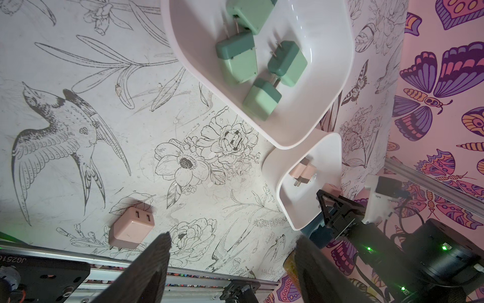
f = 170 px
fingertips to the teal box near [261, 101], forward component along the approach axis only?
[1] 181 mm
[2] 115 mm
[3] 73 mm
1
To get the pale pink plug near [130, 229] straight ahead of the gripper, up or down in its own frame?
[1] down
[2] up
1
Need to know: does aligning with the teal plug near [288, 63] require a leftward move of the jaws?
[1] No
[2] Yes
1
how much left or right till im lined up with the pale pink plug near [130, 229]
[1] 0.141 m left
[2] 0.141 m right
1
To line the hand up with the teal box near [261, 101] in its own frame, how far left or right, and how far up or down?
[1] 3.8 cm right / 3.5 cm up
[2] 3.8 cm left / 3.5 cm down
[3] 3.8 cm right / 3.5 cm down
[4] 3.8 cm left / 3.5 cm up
1
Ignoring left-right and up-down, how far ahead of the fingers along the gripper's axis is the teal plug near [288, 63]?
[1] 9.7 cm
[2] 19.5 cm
2
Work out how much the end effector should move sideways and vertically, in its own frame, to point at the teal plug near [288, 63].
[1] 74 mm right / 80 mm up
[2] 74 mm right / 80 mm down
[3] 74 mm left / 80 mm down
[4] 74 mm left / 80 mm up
1
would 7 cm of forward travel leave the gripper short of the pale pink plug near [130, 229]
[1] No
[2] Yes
2
